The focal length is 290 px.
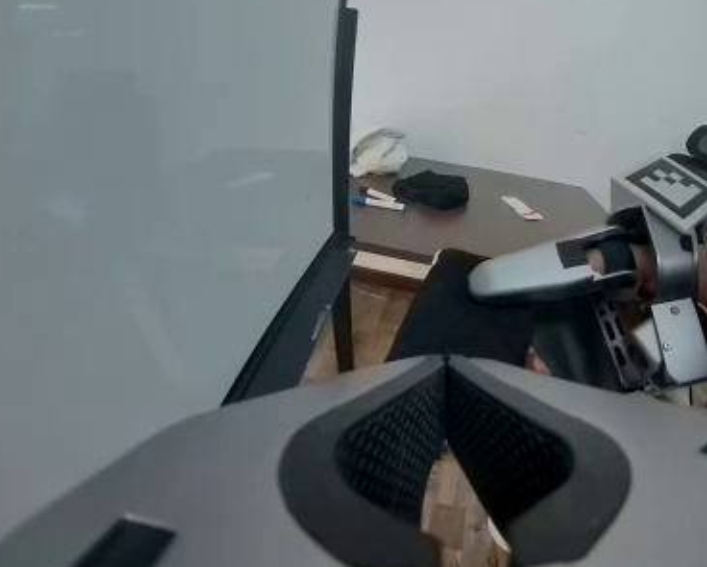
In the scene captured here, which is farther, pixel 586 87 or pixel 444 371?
pixel 586 87

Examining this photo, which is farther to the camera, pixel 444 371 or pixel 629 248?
pixel 629 248

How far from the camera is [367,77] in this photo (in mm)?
1080

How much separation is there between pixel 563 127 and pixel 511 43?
426 mm

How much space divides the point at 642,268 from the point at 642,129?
1.336 meters

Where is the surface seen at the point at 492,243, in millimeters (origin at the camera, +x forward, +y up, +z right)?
(596, 84, 311)

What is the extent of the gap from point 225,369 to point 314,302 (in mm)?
125

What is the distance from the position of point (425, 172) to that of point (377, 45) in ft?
2.145

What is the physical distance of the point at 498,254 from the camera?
21.92 inches

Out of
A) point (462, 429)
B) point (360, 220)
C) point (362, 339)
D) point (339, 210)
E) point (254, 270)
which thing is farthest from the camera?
point (362, 339)

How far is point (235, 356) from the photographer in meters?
0.247

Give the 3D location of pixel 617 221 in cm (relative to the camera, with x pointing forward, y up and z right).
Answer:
(13.1, 3.2, 16.4)

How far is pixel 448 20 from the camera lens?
2.661ft

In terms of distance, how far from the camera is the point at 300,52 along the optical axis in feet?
0.770

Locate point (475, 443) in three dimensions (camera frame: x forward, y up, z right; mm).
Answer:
(91, -56, 38)

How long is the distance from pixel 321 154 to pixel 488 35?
1063 mm

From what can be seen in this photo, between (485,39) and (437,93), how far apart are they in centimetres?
30.7

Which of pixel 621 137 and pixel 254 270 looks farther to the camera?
pixel 621 137

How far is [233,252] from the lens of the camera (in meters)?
0.228

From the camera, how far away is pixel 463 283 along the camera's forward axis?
18.1cm

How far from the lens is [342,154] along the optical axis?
1.290 ft

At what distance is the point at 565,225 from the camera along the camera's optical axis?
66.2 cm

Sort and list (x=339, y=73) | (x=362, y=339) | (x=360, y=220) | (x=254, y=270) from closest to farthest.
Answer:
(x=254, y=270)
(x=339, y=73)
(x=360, y=220)
(x=362, y=339)
